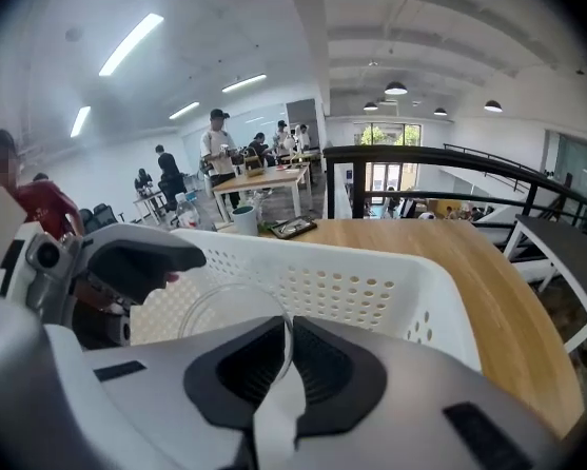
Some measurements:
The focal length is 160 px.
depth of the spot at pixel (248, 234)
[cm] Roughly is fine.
55

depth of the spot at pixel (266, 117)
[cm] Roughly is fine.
427

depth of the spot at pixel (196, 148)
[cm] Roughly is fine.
497

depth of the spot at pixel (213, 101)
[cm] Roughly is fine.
402

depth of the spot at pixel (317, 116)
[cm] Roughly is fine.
420

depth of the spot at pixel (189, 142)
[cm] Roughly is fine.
488

